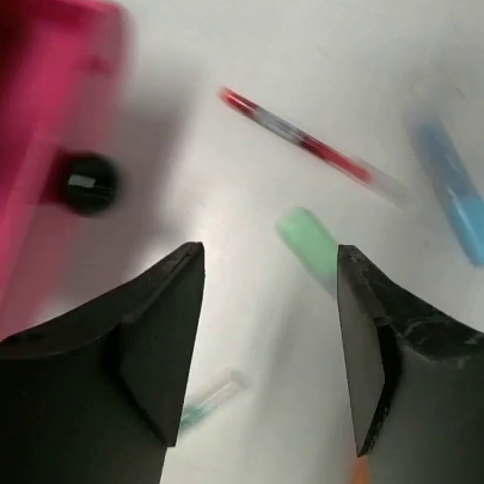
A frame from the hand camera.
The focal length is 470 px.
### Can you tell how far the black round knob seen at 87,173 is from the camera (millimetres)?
207

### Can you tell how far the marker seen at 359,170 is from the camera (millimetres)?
321

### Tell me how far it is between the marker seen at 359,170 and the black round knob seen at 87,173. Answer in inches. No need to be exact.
7

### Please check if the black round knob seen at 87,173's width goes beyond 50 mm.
nope

